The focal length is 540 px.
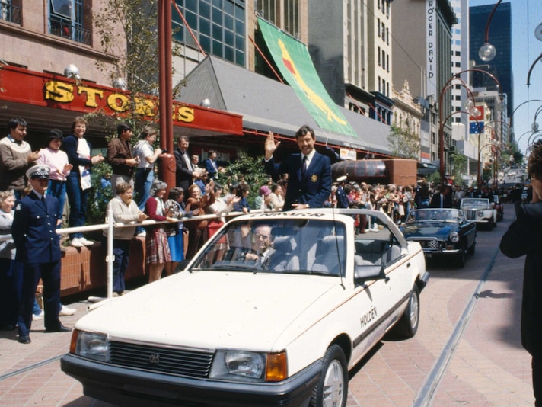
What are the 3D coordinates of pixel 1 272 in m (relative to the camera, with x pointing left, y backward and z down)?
(3.17, -6.51, 0.81)

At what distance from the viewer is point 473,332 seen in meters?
6.47

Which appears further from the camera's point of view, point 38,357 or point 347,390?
point 38,357

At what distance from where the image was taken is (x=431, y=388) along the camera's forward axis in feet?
15.2

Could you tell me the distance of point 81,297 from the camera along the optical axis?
8342mm

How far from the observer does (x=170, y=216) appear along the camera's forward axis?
28.0 ft

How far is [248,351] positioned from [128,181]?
19.2ft

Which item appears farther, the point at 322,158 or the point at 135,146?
the point at 135,146

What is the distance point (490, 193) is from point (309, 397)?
27494 mm

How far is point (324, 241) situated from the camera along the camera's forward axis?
4646mm

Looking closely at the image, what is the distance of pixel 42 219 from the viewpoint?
6039 millimetres

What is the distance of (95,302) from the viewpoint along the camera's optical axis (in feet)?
25.9

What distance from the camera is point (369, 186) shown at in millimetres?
21314

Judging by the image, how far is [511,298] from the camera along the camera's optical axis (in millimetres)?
8348

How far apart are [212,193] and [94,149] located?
340 inches

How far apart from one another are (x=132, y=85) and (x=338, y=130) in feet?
63.5

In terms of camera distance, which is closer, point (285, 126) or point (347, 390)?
point (347, 390)

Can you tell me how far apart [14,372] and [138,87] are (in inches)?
248

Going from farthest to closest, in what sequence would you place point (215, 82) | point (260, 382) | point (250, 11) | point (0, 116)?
point (250, 11) > point (215, 82) > point (0, 116) > point (260, 382)

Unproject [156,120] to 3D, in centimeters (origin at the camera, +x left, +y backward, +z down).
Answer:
(226, -1081, -164)

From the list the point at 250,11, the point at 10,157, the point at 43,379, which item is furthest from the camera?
the point at 250,11

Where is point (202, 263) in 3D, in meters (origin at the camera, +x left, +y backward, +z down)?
(0.62, -4.93, 0.54)

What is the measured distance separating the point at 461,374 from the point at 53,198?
4.72 metres
